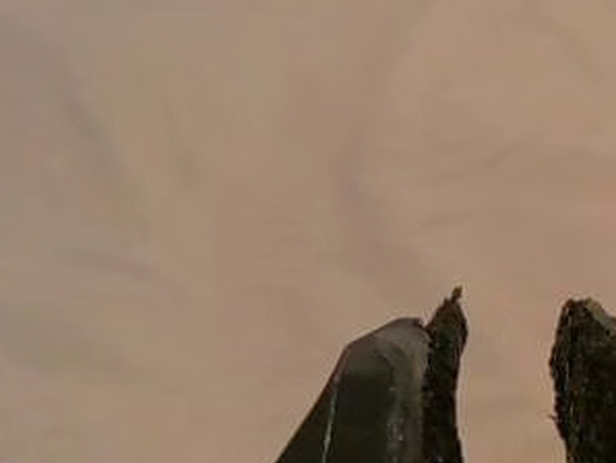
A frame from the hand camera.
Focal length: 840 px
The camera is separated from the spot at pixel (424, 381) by 78 millimeters.
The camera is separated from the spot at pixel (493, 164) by 473 millimeters.
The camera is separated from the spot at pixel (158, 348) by 423 millimeters.
